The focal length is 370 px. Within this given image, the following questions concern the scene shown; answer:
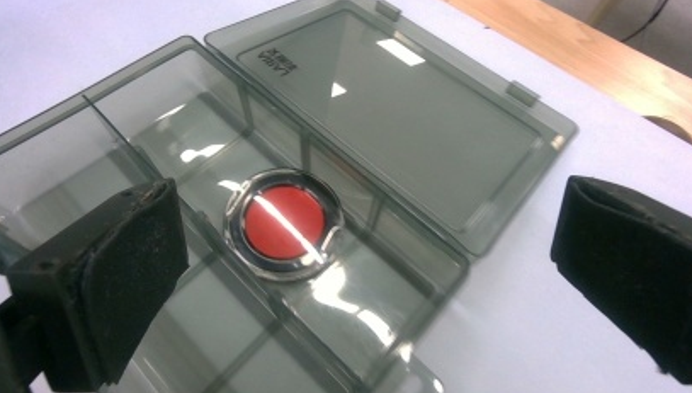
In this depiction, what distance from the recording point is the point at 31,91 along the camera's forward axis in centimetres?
23.4

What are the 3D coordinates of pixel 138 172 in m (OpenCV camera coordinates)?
(-0.119, -0.014, 0.209)

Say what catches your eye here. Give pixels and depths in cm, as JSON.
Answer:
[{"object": "red disc", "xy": [284, 223], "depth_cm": 19.1}, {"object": "lid", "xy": [274, 60], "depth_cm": 25.8}]

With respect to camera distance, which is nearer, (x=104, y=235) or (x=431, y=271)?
(x=104, y=235)

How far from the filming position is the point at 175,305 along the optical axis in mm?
175

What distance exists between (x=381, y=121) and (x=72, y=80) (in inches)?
8.10

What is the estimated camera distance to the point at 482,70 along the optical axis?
10.19 inches

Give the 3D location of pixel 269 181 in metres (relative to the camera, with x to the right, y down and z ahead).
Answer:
(-0.042, -0.008, 0.201)

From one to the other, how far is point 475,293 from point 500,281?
16mm

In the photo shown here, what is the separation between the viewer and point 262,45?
0.265 m

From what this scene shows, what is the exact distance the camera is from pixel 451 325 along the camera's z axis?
0.181m

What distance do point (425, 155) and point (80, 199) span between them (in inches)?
7.75

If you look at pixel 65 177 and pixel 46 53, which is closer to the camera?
pixel 65 177

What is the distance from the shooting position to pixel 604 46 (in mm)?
324

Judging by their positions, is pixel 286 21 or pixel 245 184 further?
pixel 286 21

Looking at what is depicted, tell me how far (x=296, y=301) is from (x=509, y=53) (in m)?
0.238

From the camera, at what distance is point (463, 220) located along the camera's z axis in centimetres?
20.5

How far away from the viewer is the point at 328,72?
0.837 feet
